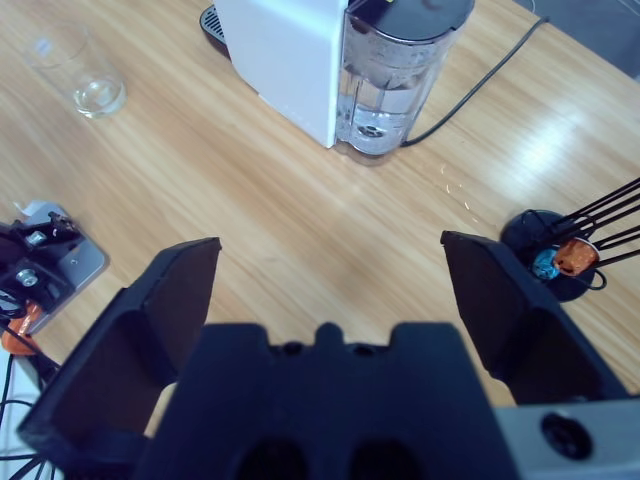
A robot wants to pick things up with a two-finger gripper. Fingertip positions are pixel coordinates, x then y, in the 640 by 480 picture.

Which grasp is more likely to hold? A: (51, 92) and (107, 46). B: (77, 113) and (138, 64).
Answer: A

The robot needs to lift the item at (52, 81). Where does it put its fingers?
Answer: [[42, 86], [101, 45]]

